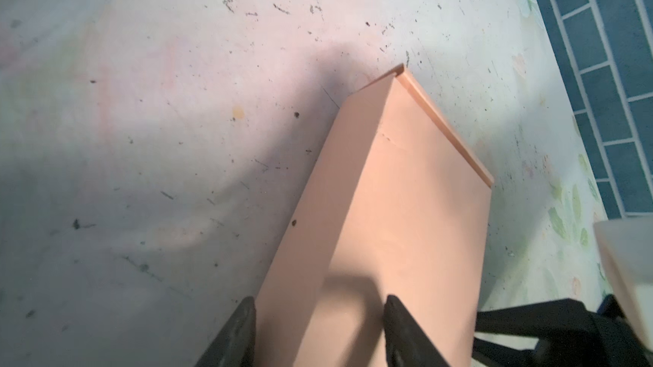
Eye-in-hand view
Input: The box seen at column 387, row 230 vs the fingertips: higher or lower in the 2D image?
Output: Higher
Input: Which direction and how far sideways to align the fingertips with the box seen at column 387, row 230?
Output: 3.0 cm right
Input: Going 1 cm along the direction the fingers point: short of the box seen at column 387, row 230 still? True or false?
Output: True
